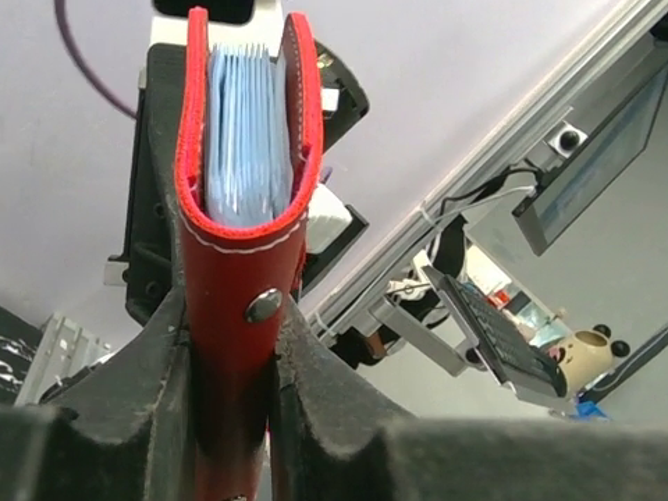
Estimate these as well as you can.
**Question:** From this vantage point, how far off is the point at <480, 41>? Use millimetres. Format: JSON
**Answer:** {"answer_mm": 767}

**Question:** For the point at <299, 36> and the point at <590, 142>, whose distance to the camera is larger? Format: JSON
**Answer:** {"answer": "point at <590, 142>"}

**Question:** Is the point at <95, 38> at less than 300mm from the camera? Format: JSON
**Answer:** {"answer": false}

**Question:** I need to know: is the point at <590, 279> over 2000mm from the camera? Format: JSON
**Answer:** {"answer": true}

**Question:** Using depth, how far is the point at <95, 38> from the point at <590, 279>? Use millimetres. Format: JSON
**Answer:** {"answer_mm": 3176}

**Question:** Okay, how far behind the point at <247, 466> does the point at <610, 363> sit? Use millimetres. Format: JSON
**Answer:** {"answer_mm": 2755}

